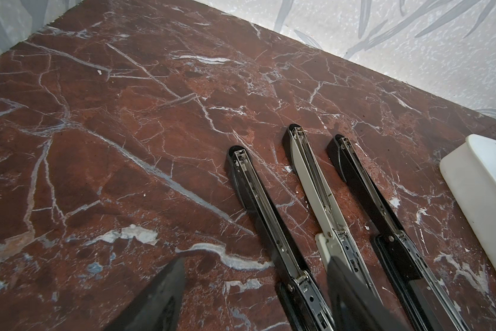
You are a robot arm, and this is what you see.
**Question:** How far to the side of the end effector does the white rounded plastic tray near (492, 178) lie?
**Answer:** Right: 349 mm.

**Question:** What distance along the pointing axis separates the jaws from the white rounded plastic tray?
**Answer:** 180 mm.

